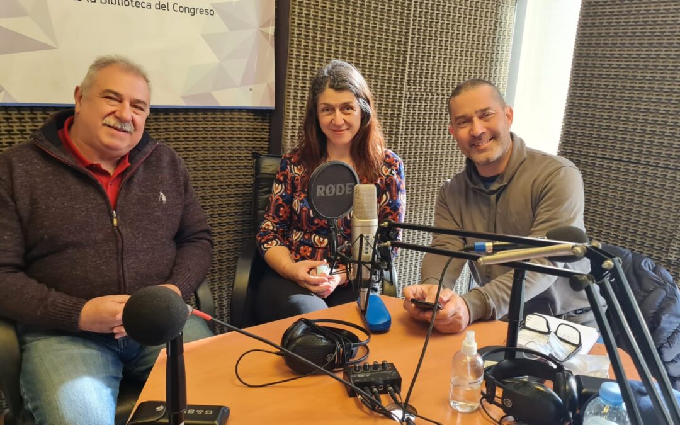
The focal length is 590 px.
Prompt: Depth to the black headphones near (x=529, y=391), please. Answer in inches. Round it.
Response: 42in

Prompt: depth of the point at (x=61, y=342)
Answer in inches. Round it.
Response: 61in

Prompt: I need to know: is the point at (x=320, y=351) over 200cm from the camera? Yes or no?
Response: No

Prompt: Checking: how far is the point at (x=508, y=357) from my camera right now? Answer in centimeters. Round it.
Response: 120cm

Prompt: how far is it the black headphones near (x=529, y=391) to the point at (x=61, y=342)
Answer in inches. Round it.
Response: 46in

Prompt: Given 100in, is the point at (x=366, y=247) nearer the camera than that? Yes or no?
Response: Yes

